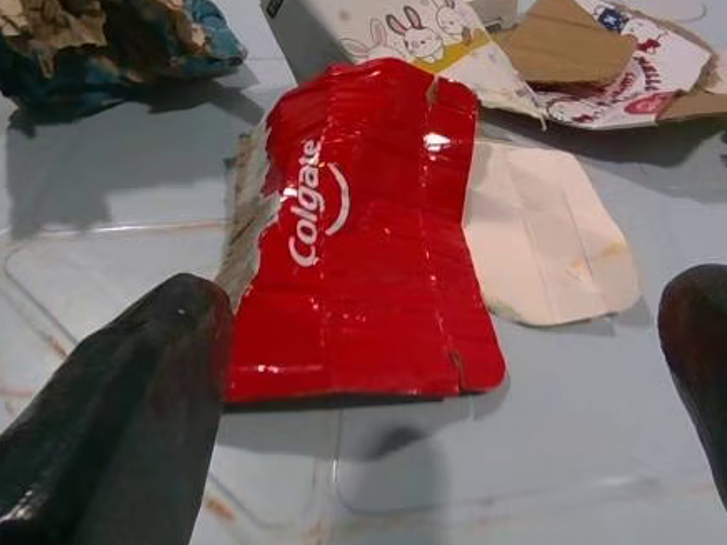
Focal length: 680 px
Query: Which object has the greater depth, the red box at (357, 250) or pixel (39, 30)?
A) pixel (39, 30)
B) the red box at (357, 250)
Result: A
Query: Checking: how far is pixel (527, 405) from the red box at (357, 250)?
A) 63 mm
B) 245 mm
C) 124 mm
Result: A
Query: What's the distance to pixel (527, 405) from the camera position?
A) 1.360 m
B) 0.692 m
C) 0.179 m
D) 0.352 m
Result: C
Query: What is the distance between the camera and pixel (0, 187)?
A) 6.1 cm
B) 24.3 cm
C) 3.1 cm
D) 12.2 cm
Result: B
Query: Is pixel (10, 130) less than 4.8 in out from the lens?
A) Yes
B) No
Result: B
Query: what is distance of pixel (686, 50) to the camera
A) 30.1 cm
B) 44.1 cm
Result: A
